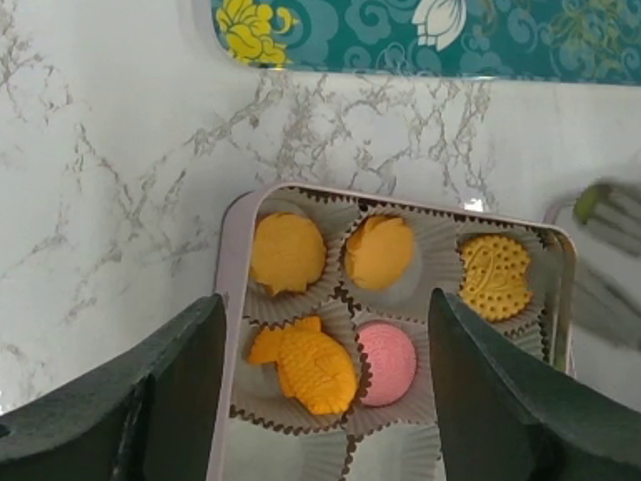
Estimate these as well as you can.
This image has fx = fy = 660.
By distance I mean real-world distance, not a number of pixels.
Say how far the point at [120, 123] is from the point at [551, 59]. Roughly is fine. Close to 0.27 m.
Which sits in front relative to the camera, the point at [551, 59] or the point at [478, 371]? That's the point at [478, 371].
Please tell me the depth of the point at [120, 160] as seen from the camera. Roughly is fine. 0.32 m or so.
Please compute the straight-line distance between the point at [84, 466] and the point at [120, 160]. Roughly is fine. Around 0.27 m, point to point.
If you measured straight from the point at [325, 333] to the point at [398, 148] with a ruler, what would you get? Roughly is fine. Best guess: 0.12 m.
